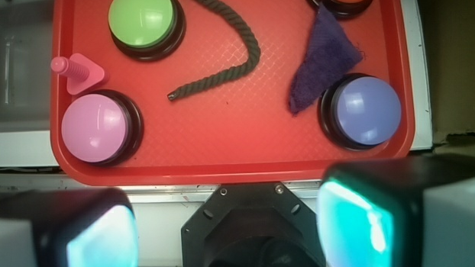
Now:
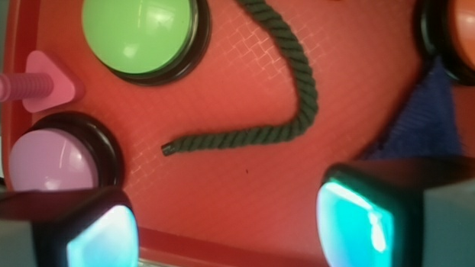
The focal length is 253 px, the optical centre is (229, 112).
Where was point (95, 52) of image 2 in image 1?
[119, 37]
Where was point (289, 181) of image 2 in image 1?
[256, 103]
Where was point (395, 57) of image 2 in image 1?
[299, 13]
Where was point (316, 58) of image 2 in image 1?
[252, 22]
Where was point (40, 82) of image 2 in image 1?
[82, 66]
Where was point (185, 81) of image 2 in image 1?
[175, 53]
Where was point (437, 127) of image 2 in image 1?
[335, 41]
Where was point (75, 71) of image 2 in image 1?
[102, 63]
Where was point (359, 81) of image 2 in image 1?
[281, 30]
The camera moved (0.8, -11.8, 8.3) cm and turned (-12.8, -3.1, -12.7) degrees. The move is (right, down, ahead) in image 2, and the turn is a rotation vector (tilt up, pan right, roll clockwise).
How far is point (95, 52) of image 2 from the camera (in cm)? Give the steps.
In image 1: (119, 37)
Lens distortion: small
Without the rotation = (119, 37) rotated by (12.8, 3.1, 12.7) degrees = (151, -51)
Shift in y = -51 - 52 = -103 px
Pixels from centre = -51 - 112 = -163 px
Depth = (focal length · move down - pixels from centre · move ahead) / shift = (253 · (-11.8) - (-163) · 8.3) / (-103) = (-2985.4 - (-1352.9)) / (-103) = -1632.5 / (-103) = 15.8 cm
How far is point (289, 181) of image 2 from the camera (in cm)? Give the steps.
In image 1: (256, 103)
Lens distortion: small
Without the rotation = (256, 103) rotated by (12.8, 3.1, 12.7) degrees = (279, 53)
Shift in y = 53 - 181 = -128 px
Pixels from centre = 53 - 112 = -59 px
Depth = (focal length · move down - pixels from centre · move ahead) / shift = (253 · (-11.8) - (-59) · 8.3) / (-128) = (-2985.4 - (-489.7)) / (-128) = -2495.7 / (-128) = 19.5 cm
